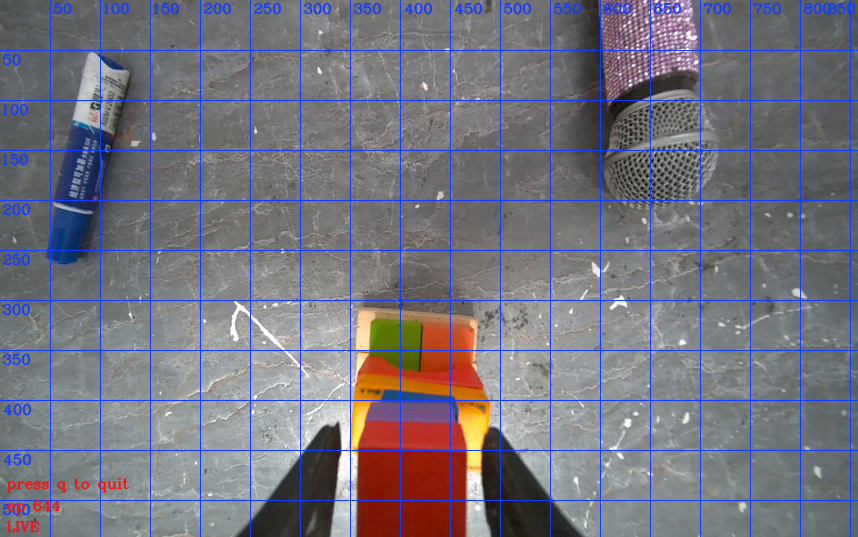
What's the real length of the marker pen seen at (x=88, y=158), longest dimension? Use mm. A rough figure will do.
131 mm.

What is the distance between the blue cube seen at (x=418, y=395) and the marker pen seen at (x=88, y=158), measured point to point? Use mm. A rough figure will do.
254 mm.

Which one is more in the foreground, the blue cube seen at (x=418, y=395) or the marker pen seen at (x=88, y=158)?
The blue cube.

